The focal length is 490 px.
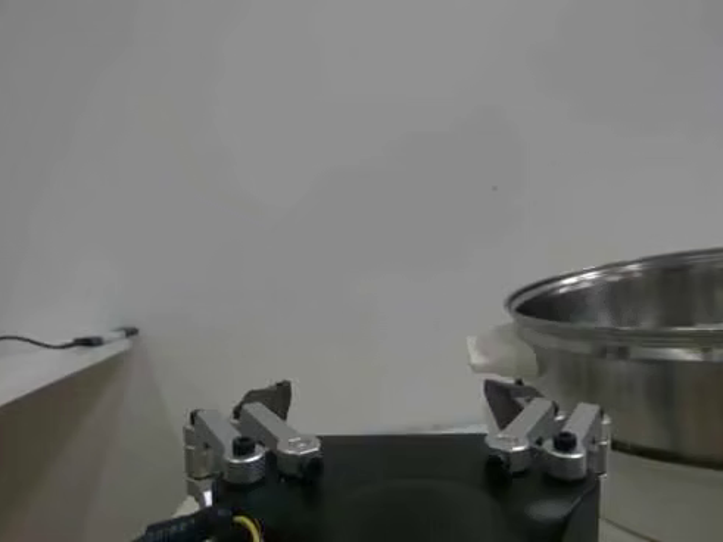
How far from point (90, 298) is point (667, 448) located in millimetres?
732

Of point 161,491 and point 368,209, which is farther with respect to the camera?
point 161,491

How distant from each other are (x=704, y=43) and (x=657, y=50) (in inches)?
2.32

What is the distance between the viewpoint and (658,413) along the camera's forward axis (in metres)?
0.25

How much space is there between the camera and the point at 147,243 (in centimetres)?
70.1

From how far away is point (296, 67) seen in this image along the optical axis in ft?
2.18

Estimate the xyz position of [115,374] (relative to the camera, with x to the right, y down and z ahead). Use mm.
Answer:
(-370, 156, 724)

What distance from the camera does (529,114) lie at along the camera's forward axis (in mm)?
648

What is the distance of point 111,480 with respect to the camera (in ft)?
2.44

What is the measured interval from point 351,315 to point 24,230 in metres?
0.50

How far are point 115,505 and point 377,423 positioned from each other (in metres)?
0.43

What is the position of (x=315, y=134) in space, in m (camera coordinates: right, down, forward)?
(-0.063, -0.187, 0.670)

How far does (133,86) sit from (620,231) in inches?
27.78

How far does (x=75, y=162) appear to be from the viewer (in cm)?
69.6

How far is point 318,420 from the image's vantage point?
71.4cm

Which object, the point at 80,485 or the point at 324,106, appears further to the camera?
the point at 80,485

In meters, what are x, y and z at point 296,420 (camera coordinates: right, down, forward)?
(-0.096, 0.222, 0.716)

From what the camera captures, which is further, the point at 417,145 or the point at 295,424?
the point at 295,424

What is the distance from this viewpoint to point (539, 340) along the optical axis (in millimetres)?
317

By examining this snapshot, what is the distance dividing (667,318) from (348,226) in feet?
1.31

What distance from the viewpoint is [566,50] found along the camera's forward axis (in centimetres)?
63.9
